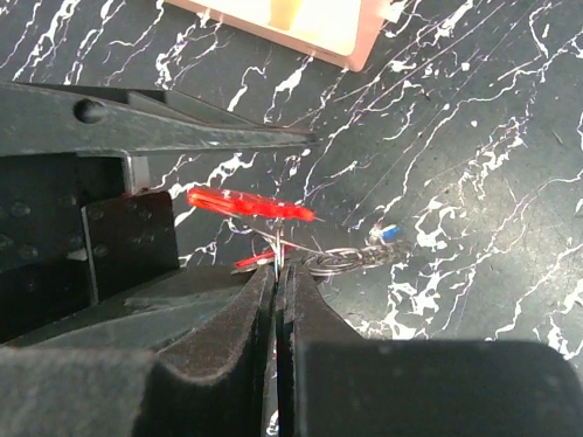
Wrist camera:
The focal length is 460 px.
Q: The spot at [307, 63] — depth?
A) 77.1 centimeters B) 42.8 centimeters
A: B)
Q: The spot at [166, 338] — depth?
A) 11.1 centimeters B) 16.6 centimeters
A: B)
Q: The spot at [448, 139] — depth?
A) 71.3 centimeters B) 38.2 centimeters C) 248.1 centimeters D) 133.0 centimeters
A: B)
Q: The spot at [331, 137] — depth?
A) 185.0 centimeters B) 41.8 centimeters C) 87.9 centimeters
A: B)
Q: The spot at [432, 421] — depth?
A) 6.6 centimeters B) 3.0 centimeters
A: B)
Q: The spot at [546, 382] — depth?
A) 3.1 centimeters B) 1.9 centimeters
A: A)
